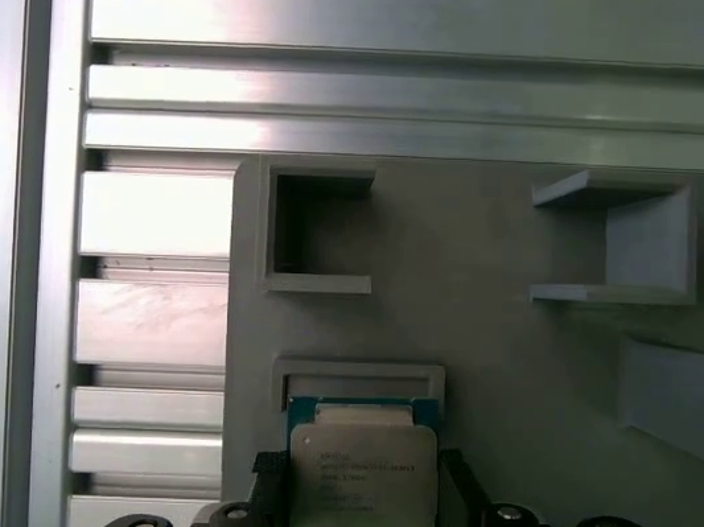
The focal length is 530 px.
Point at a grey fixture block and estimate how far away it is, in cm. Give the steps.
Pixel: (651, 230)
Edge pixels: (612, 303), (615, 172)
Apparent size = √((615 - 612)² + (303 - 172)²) = 131 px
True size ≈ 3.8 cm
Distance from the camera = focal length · true size / apparent size = 530 · 3.8 / 131 = 15.4 cm
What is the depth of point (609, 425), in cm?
18.8
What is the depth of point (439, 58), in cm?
19.7
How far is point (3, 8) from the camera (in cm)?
19.3
